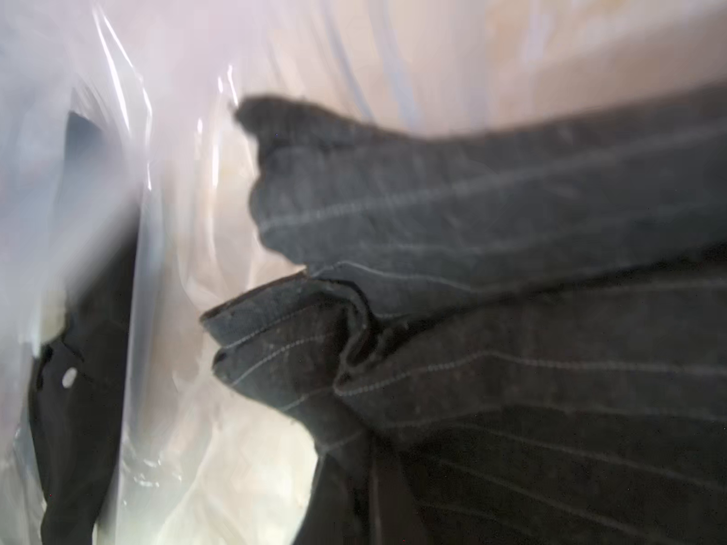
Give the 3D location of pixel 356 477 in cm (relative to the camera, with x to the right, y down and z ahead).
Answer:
(-0.2, 4.3, 7.0)

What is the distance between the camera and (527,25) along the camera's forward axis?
102 millimetres

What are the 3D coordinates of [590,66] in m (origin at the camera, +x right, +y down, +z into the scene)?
(0.068, -0.058, 0.092)

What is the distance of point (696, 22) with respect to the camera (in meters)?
0.082

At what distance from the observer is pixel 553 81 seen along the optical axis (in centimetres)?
9.7

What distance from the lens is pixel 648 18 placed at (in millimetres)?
87

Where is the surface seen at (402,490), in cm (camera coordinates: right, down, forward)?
(0.8, 4.3, 6.5)

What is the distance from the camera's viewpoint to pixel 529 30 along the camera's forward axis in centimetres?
10.2

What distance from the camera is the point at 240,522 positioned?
0.160 meters

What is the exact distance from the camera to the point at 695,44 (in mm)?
81

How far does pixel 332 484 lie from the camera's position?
0.224ft

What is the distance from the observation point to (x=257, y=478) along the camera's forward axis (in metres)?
0.158
